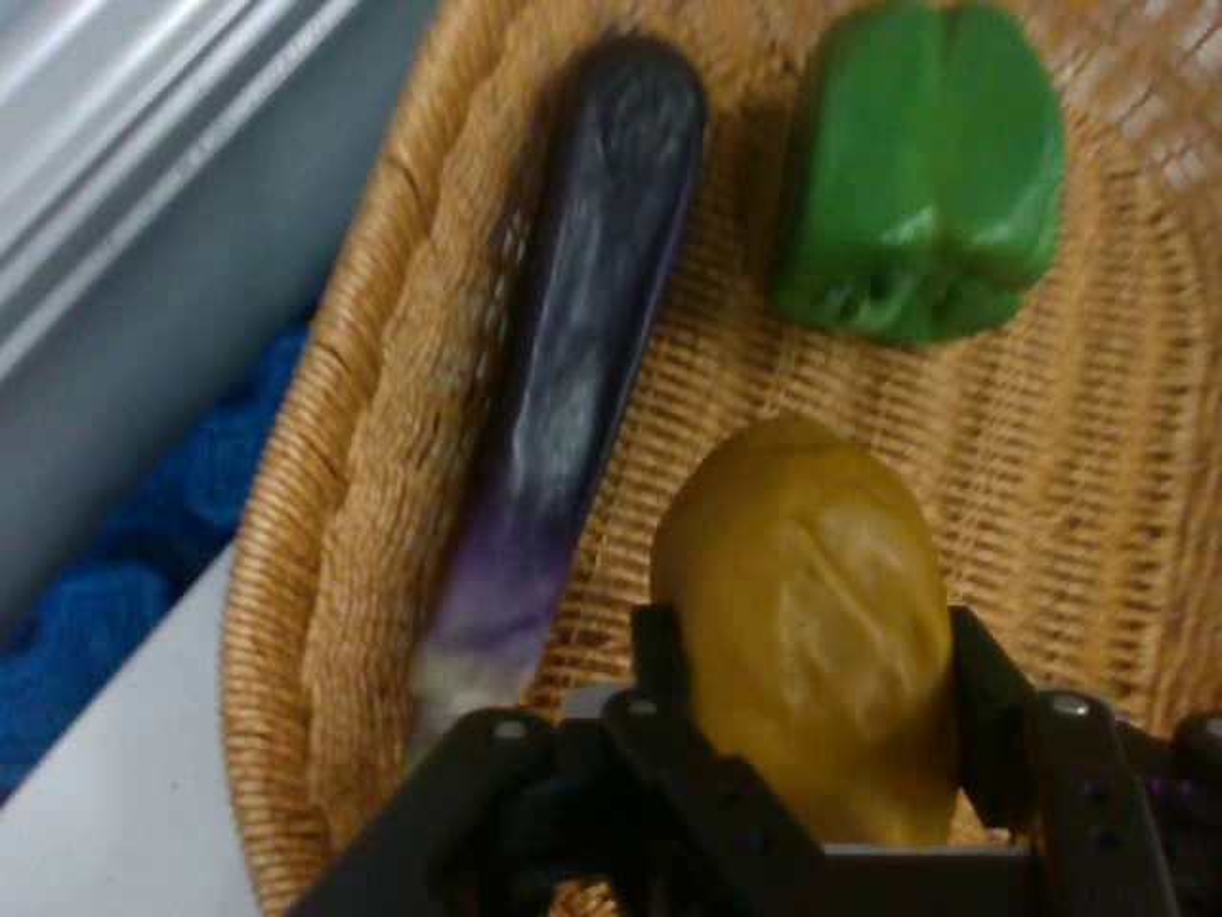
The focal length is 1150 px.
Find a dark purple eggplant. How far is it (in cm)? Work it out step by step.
Position in the image: (573, 363)
Endpoints: (498, 392), (619, 424)
Size in the image = sqrt((619 - 498)**2 + (424 - 392)**2) = 125 px
Physical size ~ 3.1 cm
Depth = focal length * physical size / size in the image = 1150 * 3.1 / 125 = 28.5 cm
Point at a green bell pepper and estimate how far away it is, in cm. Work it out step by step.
Position in the image: (927, 172)
Endpoints: (790, 152), (1061, 191)
Size in the image = sqrt((1061 - 790)**2 + (191 - 152)**2) = 274 px
Physical size ~ 6.7 cm
Depth = focal length * physical size / size in the image = 1150 * 6.7 / 274 = 28.1 cm
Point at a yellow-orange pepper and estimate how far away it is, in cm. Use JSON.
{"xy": [820, 621], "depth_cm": 16.3}
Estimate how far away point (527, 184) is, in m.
0.312
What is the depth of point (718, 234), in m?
0.327
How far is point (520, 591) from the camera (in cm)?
27.3
